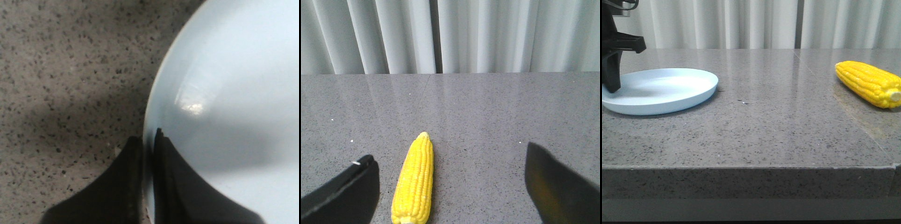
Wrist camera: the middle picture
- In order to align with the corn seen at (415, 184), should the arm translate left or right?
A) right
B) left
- B)
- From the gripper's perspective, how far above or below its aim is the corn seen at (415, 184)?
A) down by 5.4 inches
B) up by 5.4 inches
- A)
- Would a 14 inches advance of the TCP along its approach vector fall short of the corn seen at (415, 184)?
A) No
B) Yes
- A)
